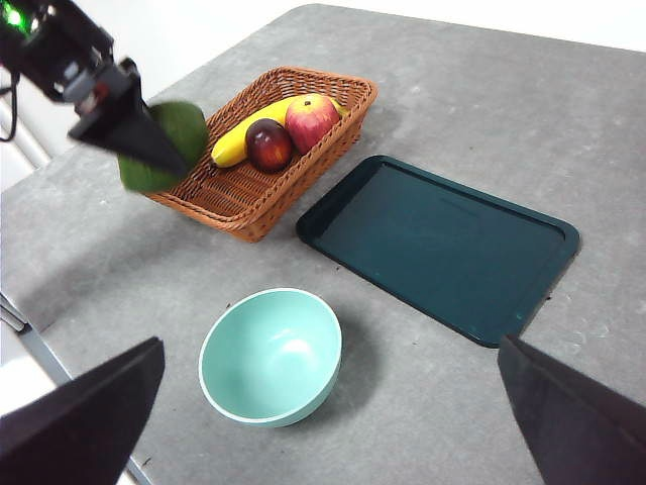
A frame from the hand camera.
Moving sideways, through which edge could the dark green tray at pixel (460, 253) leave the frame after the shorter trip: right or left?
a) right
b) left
a
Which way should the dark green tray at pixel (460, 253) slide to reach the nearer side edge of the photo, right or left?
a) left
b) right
b
